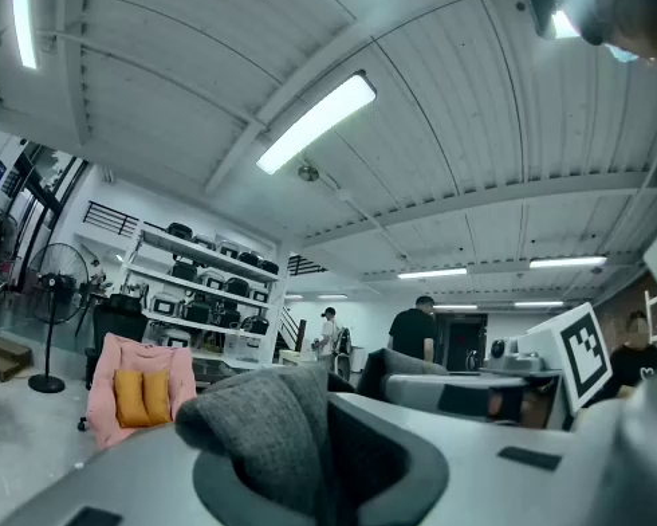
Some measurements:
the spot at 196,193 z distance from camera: 2.54m.
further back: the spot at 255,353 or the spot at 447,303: The spot at 447,303.
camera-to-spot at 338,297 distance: 5.94m.
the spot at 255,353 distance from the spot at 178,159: 2.80m.
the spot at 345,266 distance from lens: 4.75m.
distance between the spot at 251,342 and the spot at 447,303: 5.13m.
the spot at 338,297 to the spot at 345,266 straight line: 1.51m.
